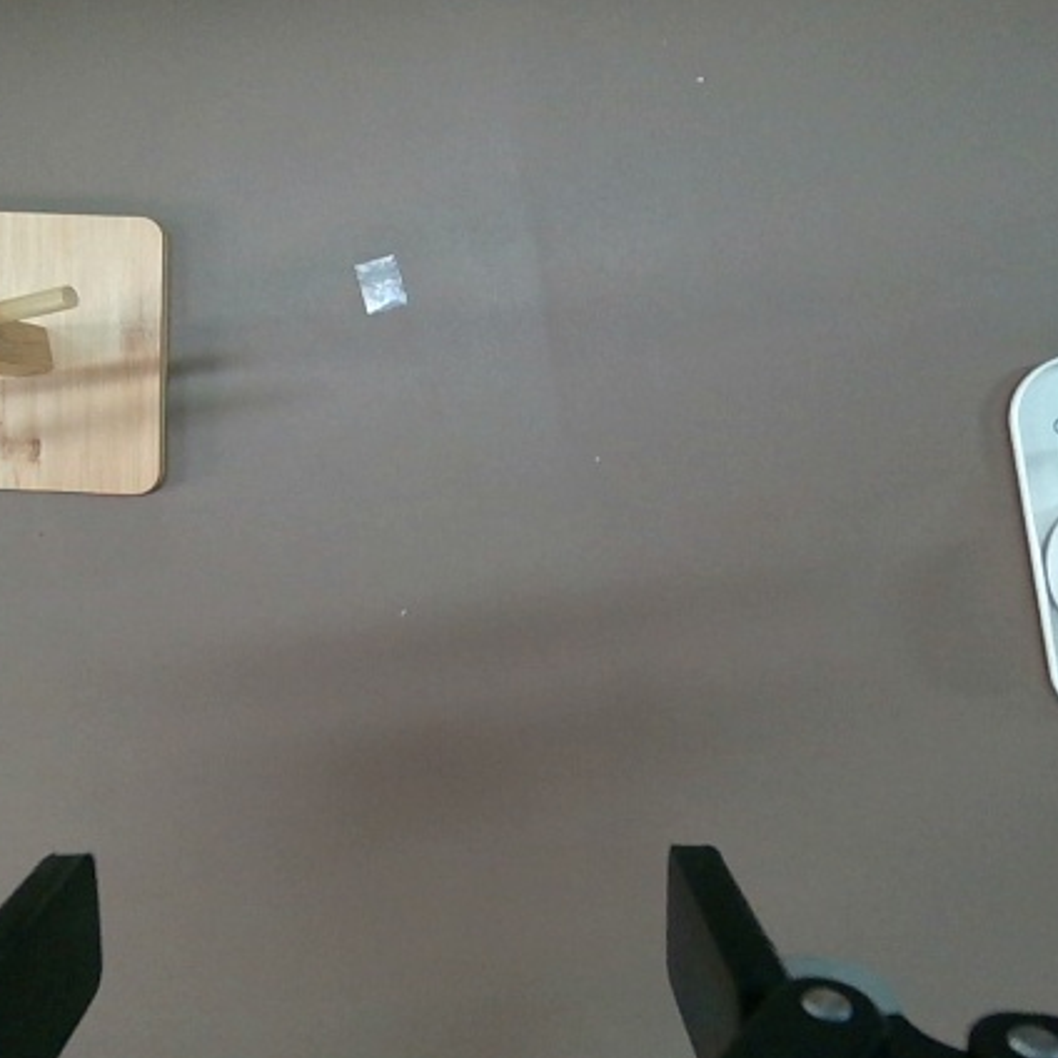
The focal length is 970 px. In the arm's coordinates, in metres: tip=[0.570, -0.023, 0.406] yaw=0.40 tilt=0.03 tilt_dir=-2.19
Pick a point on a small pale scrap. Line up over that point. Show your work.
Small pale scrap: pixel (378, 278)
Where the gripper would land: (450, 540)
Error right in the picture ≈ -0.040 m
Error up in the picture ≈ 0.154 m
Picture right, in the arm's axes = (cos(yaw), sin(yaw)) = (cos(0.40), sin(0.40)) = (0.921, 0.389)
Picture up, in the arm's axes = (-sin(yaw), cos(yaw)) = (-0.389, 0.921)
Move = error right * picture right + error up * picture up = -0.040 * (0.921, 0.389) + 0.154 * (-0.389, 0.921) = (-0.097, 0.126) m
Goal = tip + move = (0.570, -0.023) + (-0.097, 0.126) = (0.473, 0.103) m
Distance to move = sqrt((-0.097)^2 + 0.126^2) = 0.159 m
Lined up before moving (within 0.02 m)? 0.159 >= 0.02, so no
